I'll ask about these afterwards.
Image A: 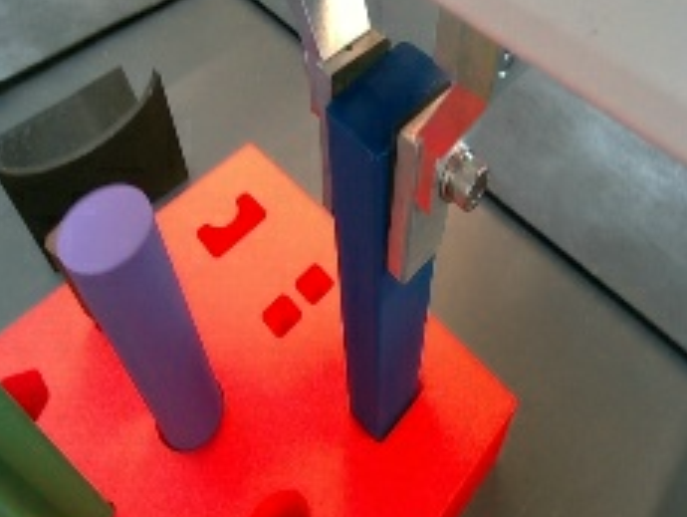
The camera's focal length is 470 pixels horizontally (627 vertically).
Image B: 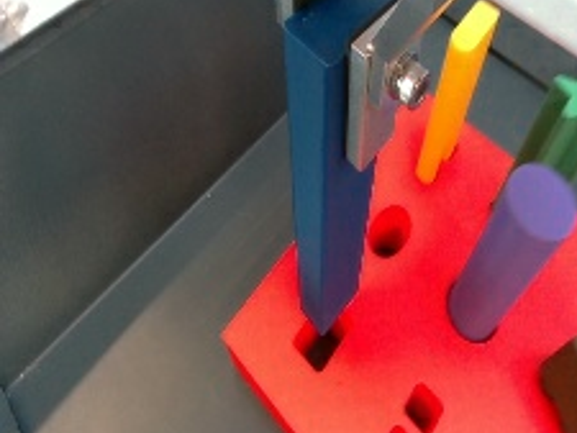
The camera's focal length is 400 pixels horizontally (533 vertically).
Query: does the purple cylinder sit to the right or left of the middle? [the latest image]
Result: right
